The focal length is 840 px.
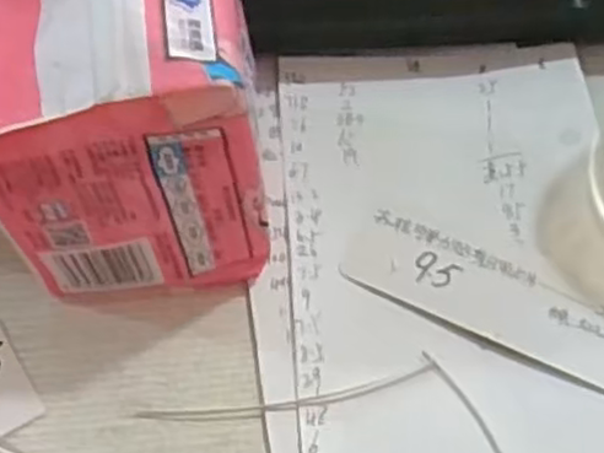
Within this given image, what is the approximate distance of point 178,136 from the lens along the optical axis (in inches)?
10.04

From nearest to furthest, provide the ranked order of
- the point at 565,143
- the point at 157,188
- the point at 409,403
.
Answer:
1. the point at 157,188
2. the point at 409,403
3. the point at 565,143

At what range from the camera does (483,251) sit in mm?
334

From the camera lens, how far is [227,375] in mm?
308

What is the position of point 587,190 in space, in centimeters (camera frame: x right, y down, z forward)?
(11.5, -1.4, 35.0)

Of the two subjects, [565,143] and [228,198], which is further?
[565,143]

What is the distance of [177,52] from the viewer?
24.1 centimetres

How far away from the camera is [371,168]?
35.7 centimetres

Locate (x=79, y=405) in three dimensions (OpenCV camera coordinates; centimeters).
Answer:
(-8.0, 6.5, 30.0)

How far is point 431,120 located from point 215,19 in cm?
14.4

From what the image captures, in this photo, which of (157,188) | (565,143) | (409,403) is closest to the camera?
(157,188)

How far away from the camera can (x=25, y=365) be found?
30.6 cm

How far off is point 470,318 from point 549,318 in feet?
0.093

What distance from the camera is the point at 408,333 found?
1.038 feet

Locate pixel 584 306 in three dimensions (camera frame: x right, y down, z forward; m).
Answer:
(0.104, 0.030, 0.320)

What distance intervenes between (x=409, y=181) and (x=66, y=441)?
17.0cm

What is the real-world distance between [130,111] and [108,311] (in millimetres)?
105

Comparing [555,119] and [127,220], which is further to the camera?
[555,119]

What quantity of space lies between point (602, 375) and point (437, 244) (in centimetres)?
7.6

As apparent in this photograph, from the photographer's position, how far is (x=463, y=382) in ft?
1.008

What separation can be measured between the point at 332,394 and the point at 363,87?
143mm

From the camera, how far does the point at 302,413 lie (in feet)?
0.985

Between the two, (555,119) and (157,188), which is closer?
(157,188)
